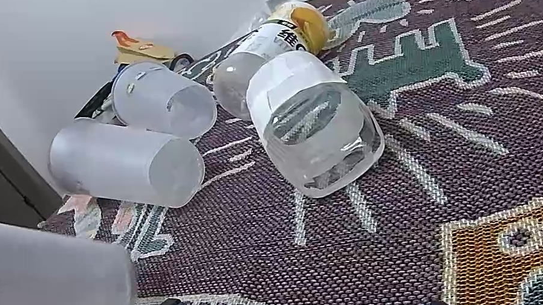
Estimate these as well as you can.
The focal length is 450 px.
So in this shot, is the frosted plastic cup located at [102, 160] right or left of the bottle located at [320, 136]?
left
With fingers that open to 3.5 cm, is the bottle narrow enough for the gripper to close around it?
No.
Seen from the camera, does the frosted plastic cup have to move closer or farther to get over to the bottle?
closer
